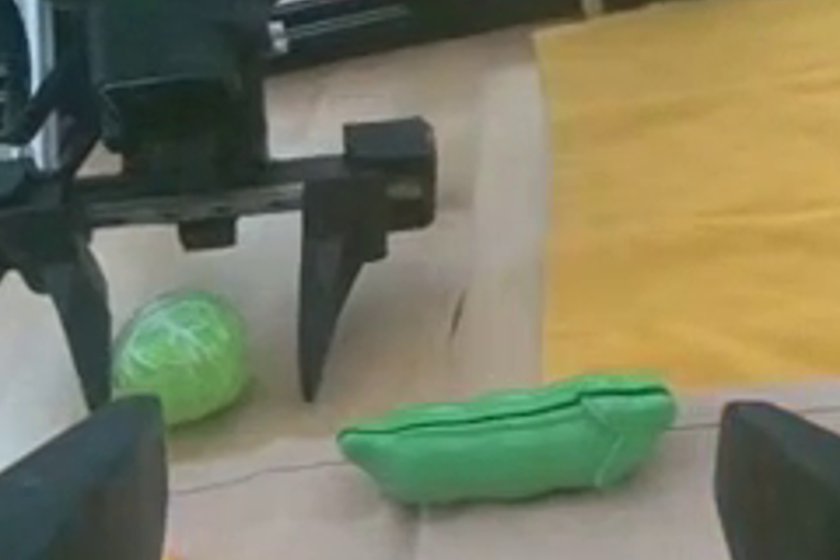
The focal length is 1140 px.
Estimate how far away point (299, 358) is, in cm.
39.9
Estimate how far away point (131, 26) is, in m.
0.393
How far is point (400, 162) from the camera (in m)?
0.410
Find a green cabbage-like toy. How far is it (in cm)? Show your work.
Location: (183, 344)
Edges: (113, 358), (246, 358)
Apparent size = 246 - 113 = 133 px
Real size: about 4.6 cm
Distance = focal length * real size / apparent size = 1140 * 4.6 / 133 = 39.4 cm
